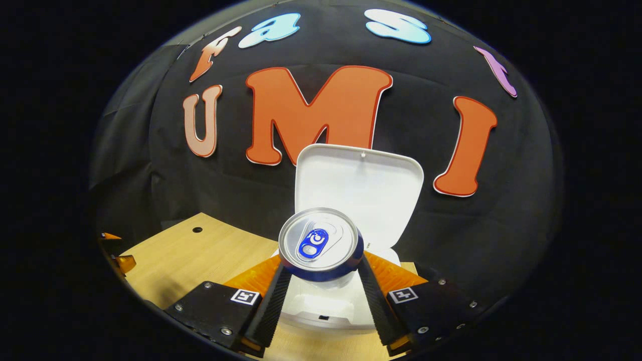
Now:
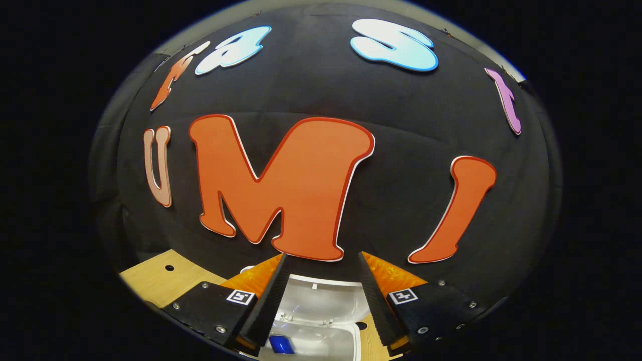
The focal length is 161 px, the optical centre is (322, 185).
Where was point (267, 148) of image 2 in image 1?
[315, 85]
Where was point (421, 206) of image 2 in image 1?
[435, 129]
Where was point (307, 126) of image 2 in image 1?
[345, 70]
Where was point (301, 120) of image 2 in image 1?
[340, 67]
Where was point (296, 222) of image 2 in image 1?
[338, 138]
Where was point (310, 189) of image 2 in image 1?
[349, 110]
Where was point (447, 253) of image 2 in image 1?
[468, 189]
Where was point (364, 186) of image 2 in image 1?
[389, 108]
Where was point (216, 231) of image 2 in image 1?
[261, 162]
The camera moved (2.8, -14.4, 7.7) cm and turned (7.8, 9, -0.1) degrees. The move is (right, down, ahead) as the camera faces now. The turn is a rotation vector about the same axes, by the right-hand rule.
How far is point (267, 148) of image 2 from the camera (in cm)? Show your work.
Match in image 1: (315, 85)
Lens distortion: too large to triangulate
Estimated depth ≈ 24.2 cm
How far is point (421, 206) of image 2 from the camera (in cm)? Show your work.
Match in image 1: (435, 129)
Lens distortion: too large to triangulate
Estimated depth ≈ 25.1 cm
